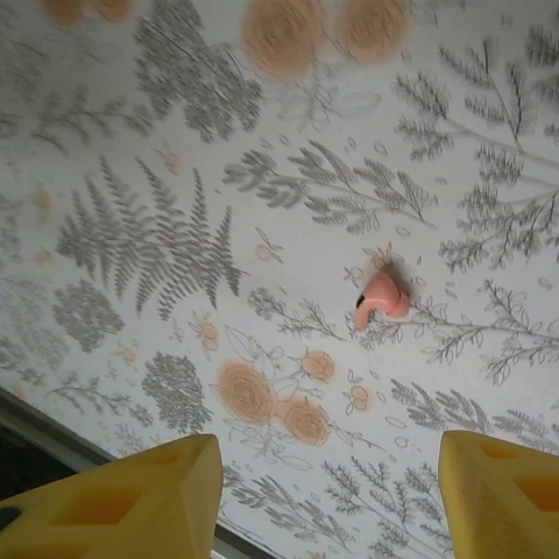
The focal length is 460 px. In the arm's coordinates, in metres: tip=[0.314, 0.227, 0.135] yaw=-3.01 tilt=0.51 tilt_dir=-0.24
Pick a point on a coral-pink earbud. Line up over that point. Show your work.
Coral-pink earbud: pixel (382, 297)
Spot straight below the gripper: (456, 295)
Gap right in the picture ~ -0.029 m
Gap up in the picture ~ -0.001 m
Picture right, in the arm's axes = (cos(yaw), sin(yaw)) = (cos(-3.01), sin(-3.01)) = (-0.991, -0.131)
Picture up, in the arm's axes = (-sin(yaw), cos(yaw)) = (0.131, -0.991)
Move = gap right * picture right + gap up * picture up = -0.029 * (-0.991, -0.131) + (-0.001) * (0.131, -0.991) = (0.029, 0.005) m
Target = tip + move = (0.314, 0.227) + (0.029, 0.005) = (0.343, 0.232) m
Distance to move = sqrt(0.029**2 + 0.005**2) = 0.029 m
Lined up before moving (within 0.02 m)? 0.029 >= 0.02, so no
